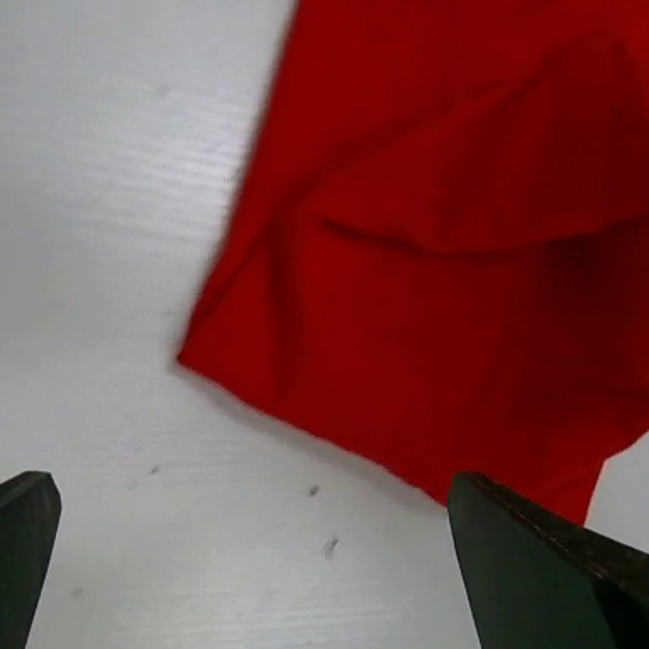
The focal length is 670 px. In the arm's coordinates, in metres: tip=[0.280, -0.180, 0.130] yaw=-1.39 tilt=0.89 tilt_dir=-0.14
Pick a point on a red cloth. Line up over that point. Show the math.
Red cloth: pixel (458, 283)
Going straight down, the gripper lands at: (152, 436)
Offset right in the image: about 0.134 m
Offset up in the image: about 0.063 m
Image right, in the arm's axes = (cos(yaw), sin(yaw)) = (cos(-1.39), sin(-1.39)) = (0.180, -0.984)
Image up, in the arm's axes = (-sin(yaw), cos(yaw)) = (0.984, 0.180)
Move = offset right * image right + offset up * image up = 0.134 * (0.180, -0.984) + 0.063 * (0.984, 0.180) = (0.086, -0.121) m
Target = tip + move = (0.280, -0.180) + (0.086, -0.121) = (0.366, -0.301) m
Length of the move = sqrt(0.086^2 + (-0.121)^2) = 0.148 m
Lined up to begin with (within 0.02 m)? 0.148 >= 0.02, so no
